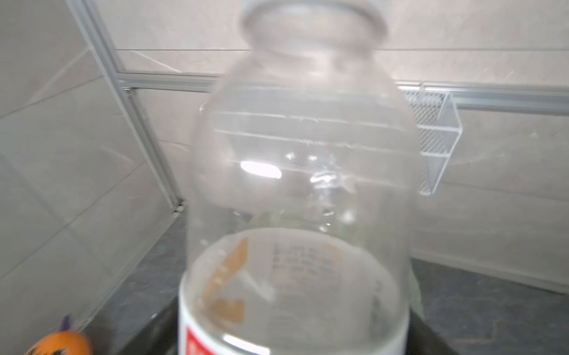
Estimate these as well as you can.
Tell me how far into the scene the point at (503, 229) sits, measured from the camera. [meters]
The camera is 0.516m from the point at (503, 229).

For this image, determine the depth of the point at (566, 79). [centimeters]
Close to 33.1cm.

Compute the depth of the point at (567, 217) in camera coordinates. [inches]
It's 17.8in away.

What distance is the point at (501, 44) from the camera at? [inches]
Roughly 13.3in from the viewpoint.

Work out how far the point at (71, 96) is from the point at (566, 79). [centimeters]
I get 93.5cm.

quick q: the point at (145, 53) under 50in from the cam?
yes

